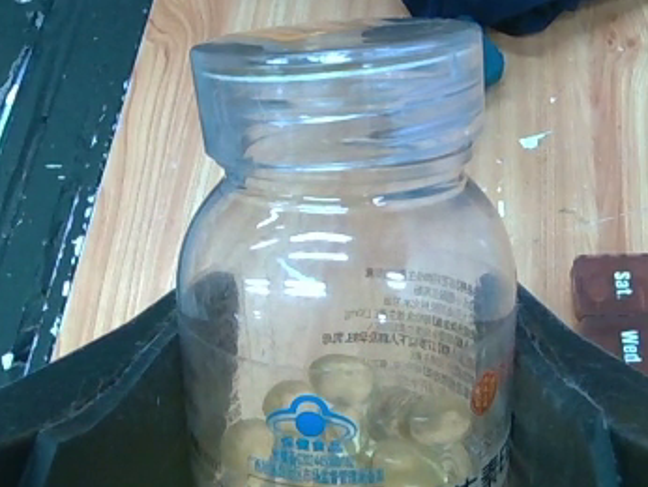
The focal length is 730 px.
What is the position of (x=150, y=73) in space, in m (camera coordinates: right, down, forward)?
(-0.098, -0.097, 0.420)

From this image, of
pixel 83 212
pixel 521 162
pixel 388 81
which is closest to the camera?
pixel 388 81

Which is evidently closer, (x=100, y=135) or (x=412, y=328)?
(x=412, y=328)

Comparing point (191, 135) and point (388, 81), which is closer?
point (388, 81)

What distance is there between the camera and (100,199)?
1.294 ft

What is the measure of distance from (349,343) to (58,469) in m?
0.03

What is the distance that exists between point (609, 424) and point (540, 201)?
30.1 cm

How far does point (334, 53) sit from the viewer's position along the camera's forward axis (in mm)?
82

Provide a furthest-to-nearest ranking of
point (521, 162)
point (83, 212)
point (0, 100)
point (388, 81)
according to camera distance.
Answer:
point (0, 100)
point (83, 212)
point (521, 162)
point (388, 81)

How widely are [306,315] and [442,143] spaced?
0.03m

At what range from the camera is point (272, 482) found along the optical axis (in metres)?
0.10

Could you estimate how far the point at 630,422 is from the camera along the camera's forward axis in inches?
2.86

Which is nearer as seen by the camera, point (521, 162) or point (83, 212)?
point (521, 162)

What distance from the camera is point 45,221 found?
1.293 ft

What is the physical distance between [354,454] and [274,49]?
0.167 feet

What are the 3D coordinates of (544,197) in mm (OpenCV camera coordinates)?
(111, -23, 360)

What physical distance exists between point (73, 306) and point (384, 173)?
0.32 m

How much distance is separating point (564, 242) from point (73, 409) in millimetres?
304

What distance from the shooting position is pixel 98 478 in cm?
8.4

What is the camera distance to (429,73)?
3.30 inches

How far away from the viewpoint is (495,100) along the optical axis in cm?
38.3

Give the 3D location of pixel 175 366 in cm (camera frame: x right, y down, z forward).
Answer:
(-2.2, 1.8, 11.1)

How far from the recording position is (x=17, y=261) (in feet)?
1.27
